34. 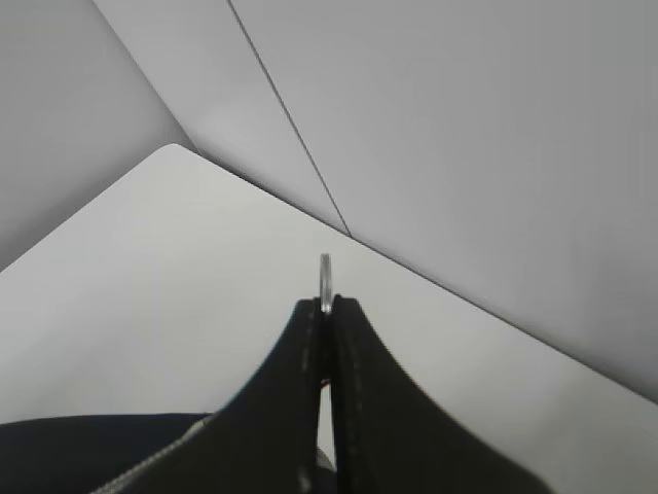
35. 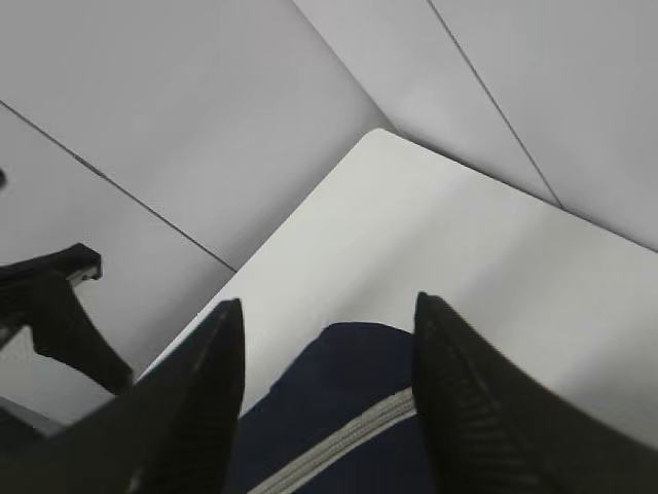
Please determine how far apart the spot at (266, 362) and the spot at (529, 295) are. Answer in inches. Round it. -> 14 inches
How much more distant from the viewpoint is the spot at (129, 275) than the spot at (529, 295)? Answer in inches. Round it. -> 17 inches
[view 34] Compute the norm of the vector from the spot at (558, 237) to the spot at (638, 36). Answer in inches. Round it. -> 4 inches
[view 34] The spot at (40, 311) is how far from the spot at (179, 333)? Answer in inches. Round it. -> 9 inches
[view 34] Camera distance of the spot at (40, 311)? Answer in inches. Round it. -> 22 inches
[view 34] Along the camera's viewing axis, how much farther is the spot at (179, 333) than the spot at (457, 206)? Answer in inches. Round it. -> 7 inches
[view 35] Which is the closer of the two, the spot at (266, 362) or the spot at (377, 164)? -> The spot at (266, 362)
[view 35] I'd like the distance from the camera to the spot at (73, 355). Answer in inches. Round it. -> 10 inches
